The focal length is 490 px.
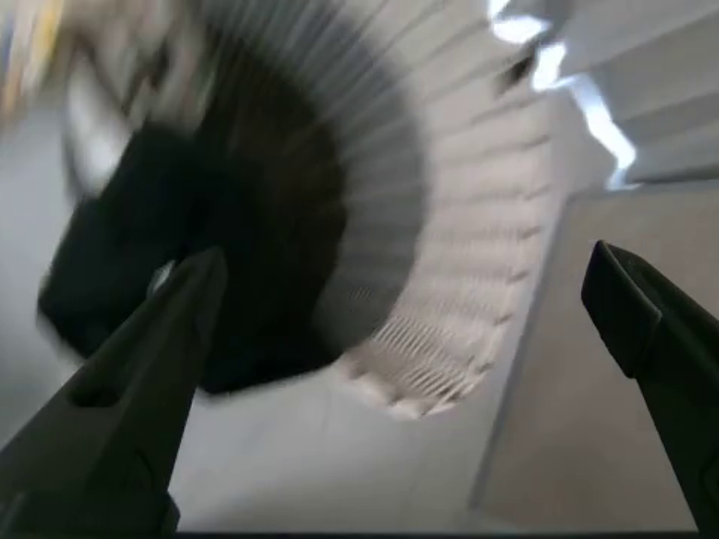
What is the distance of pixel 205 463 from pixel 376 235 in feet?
1.394

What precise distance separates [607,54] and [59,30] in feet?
3.816

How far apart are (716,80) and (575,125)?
324 millimetres

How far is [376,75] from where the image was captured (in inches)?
20.78

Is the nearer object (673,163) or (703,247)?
(703,247)

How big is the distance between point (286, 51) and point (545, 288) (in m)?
0.805

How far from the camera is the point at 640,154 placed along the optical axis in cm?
126.0

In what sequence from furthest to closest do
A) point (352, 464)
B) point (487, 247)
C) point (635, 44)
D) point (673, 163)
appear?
1. point (673, 163)
2. point (635, 44)
3. point (352, 464)
4. point (487, 247)

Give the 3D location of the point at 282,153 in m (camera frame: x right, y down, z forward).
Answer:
(-0.106, -0.160, 0.669)

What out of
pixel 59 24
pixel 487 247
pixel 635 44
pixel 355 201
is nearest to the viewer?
pixel 59 24

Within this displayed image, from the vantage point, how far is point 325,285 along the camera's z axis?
63.8 cm

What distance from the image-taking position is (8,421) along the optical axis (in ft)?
1.947

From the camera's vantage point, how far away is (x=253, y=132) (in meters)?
0.657

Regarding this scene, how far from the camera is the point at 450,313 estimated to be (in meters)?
0.467

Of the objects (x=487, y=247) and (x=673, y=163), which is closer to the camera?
(x=487, y=247)

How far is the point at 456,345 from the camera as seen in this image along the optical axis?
1.452 feet

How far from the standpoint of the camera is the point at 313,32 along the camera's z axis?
1.746 feet

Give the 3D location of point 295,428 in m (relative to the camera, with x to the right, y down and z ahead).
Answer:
(-0.103, 0.259, 0.788)

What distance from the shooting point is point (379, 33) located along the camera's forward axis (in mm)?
489

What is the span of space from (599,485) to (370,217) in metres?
0.633

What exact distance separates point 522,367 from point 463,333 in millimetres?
671

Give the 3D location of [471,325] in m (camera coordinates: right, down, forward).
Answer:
(0.103, 0.051, 0.442)

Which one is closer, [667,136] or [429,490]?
[429,490]
